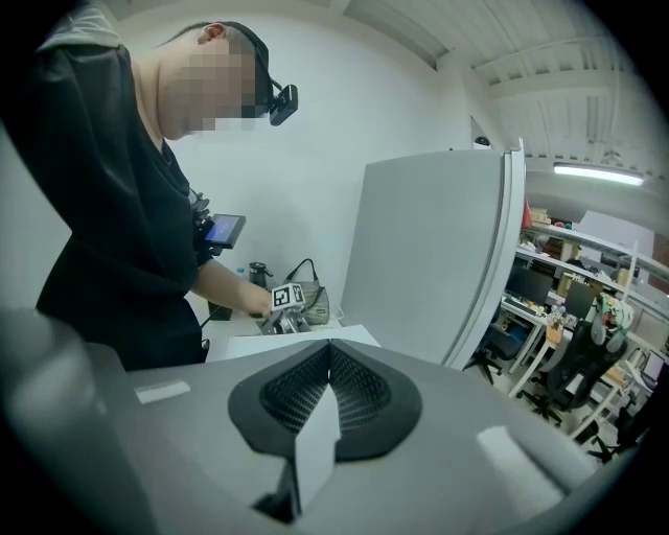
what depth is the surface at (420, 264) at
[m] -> Roughly 0.439 m
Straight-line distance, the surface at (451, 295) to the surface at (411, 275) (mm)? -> Roughly 135 mm
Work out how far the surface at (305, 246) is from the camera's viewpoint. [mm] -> Roughly 771 mm
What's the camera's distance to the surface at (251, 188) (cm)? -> Roughly 61.2 cm
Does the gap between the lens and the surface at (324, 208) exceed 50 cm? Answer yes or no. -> Yes
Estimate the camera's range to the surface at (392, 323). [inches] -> Roughly 20.7 in
